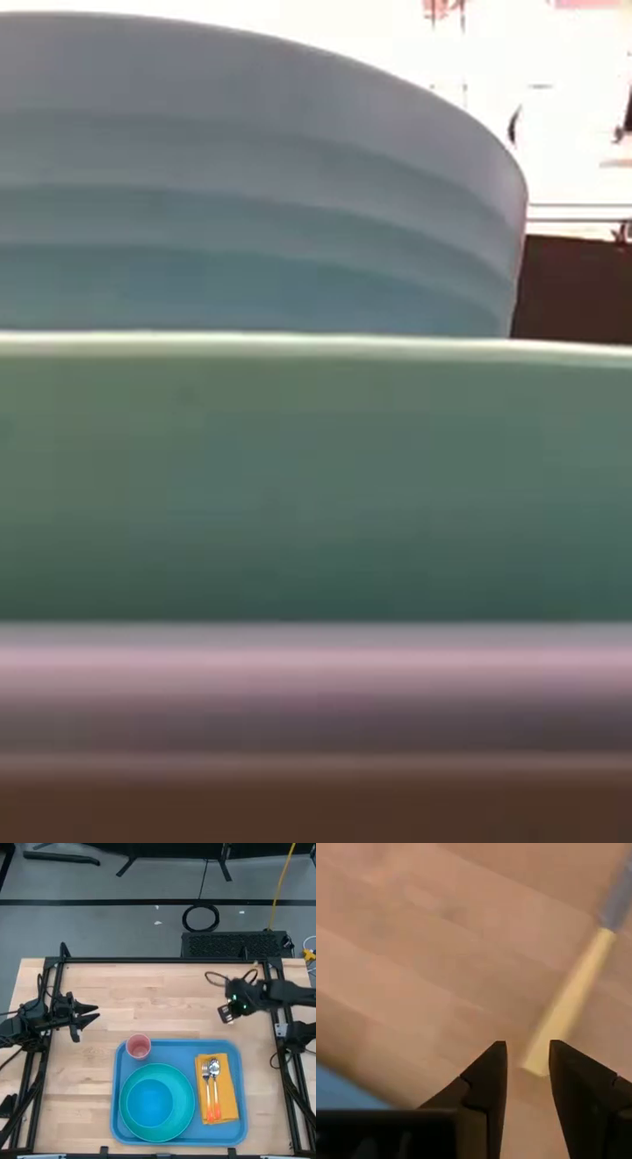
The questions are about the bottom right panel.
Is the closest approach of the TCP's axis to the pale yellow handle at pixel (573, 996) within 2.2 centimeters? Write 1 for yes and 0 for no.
0

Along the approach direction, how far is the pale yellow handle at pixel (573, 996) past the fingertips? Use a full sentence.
The forward distance from the fingertips along the approach axis to the pale yellow handle at pixel (573, 996) is 98 millimeters.

